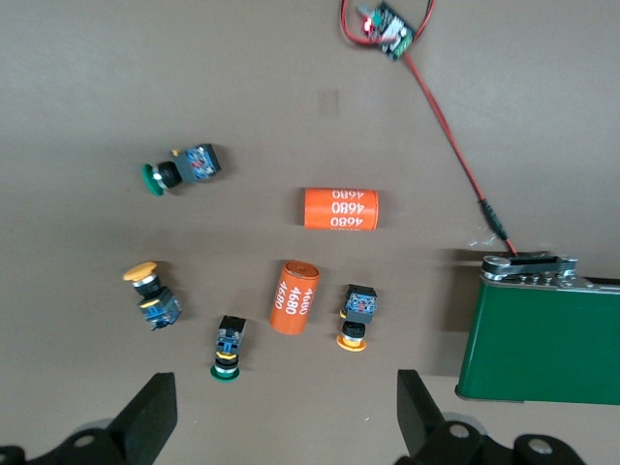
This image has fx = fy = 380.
1. How deep is the orange cylinder at [297, 283] relative to the fingertips, in the gripper's pointing direction?
271 millimetres from the fingertips.
